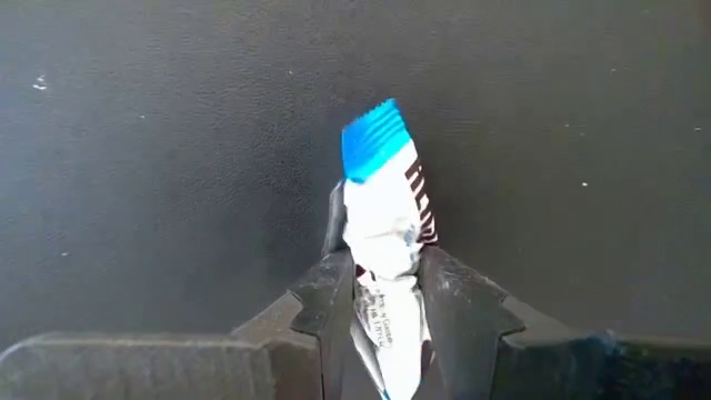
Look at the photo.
Of pixel (371, 158) and pixel (562, 269), nearest the camera position is pixel (371, 158).
Pixel (369, 66) lies at roughly 4 in from the camera.
Straight-line distance, pixel (369, 66) to pixel (371, 158): 1 in.
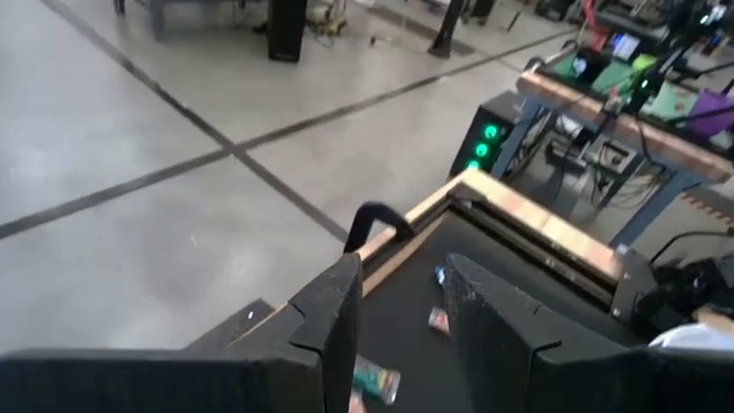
Of pixel (271, 26) and pixel (213, 206), nearest the camera position is pixel (213, 206).
Pixel (640, 118) lies at roughly 56 in from the camera.
Straight-line distance, pixel (232, 210) to pixel (213, 206): 3 in.
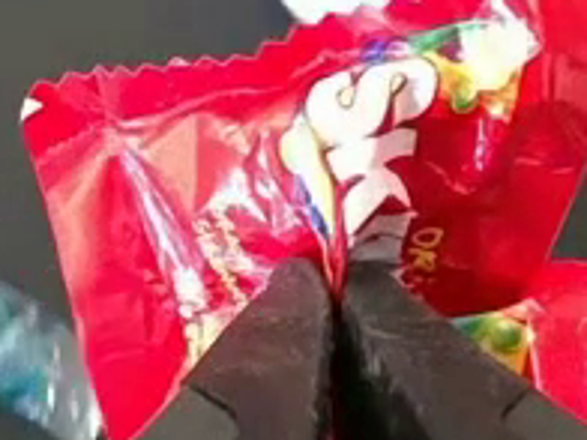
Of pixel (52, 52) and pixel (351, 184), nearest the camera position is pixel (351, 184).
Pixel (181, 91) lies at roughly 4 in from the camera.
Straight-line distance, pixel (196, 327) to pixel (181, 91): 1 in.
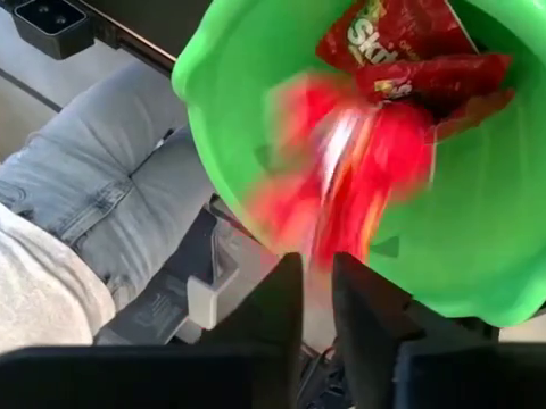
Of pixel (112, 251) and pixel (304, 361), nearest the camera position is pixel (112, 251).
Pixel (154, 55) lies at roughly 13 in from the camera.
Straight-line distance, pixel (30, 211) to pixel (87, 370): 21 in.
